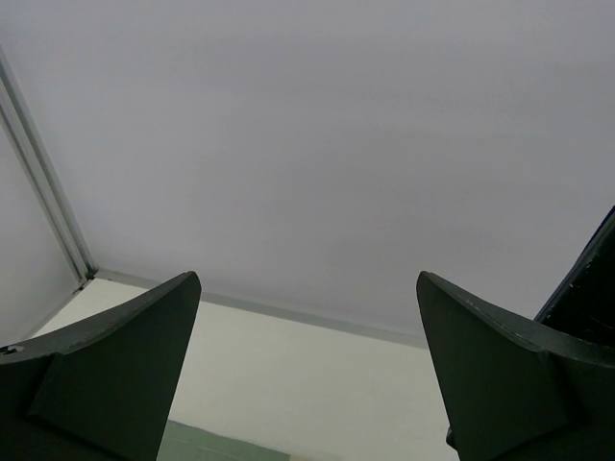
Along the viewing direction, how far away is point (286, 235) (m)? 0.559
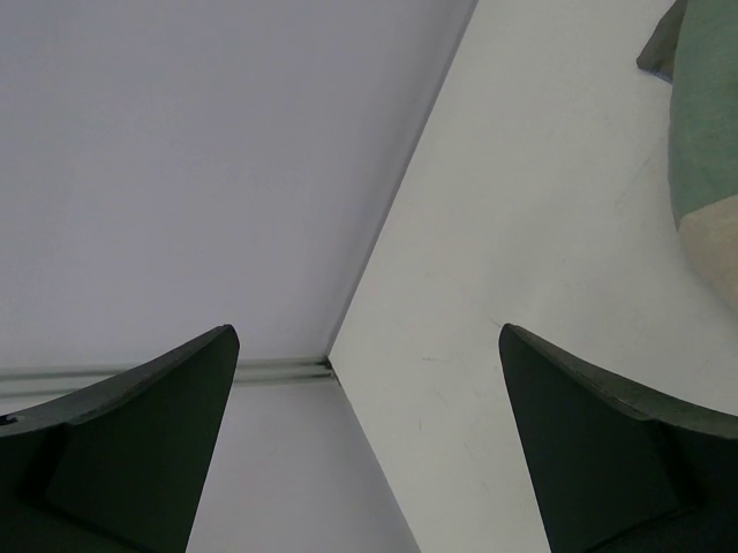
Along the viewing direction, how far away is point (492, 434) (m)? 0.414
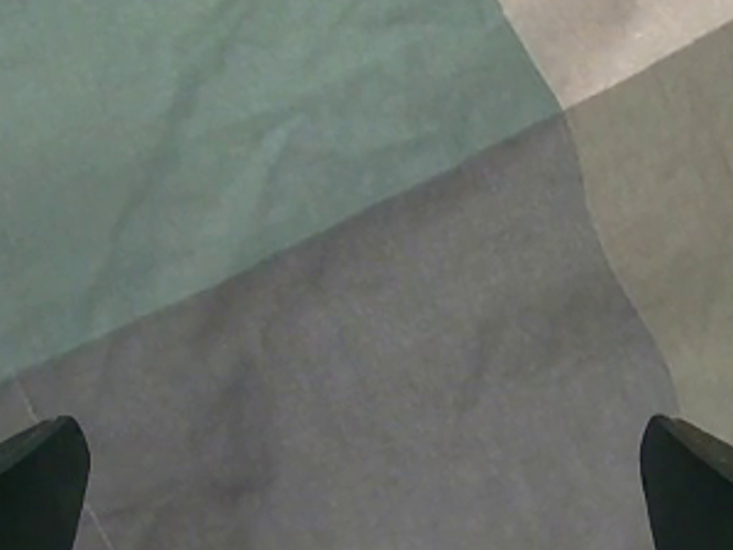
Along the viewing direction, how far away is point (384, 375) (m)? 0.305
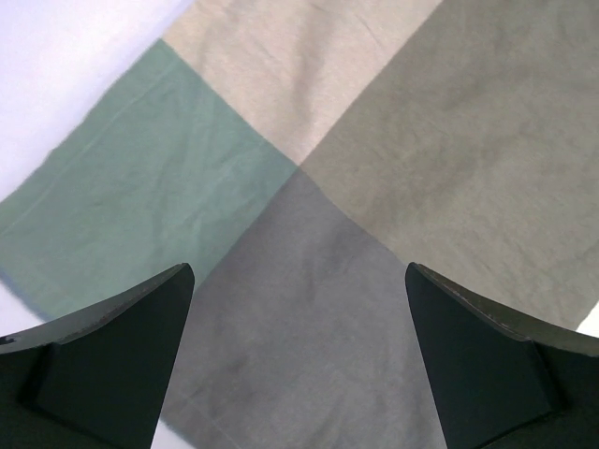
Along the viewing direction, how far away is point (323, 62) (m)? 0.292
